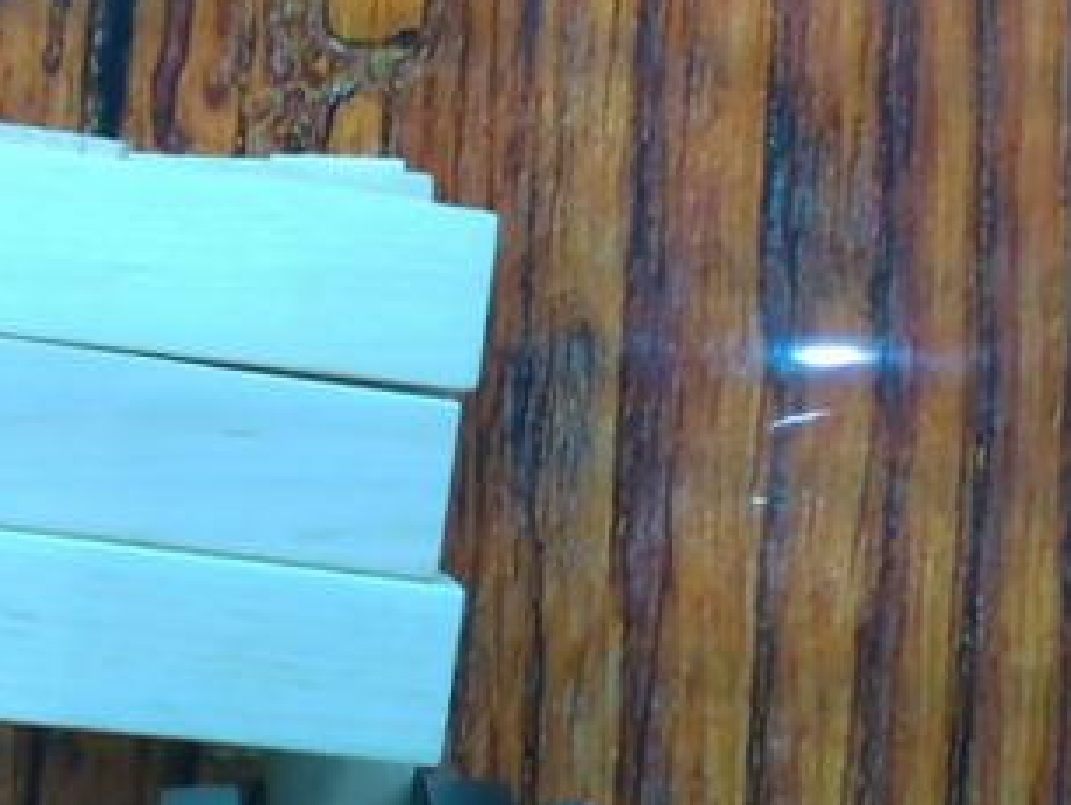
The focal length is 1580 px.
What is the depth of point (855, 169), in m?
0.308
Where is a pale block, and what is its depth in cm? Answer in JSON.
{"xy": [54, 631], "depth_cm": 20.9}
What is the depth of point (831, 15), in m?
0.307
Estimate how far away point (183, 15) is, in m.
0.293
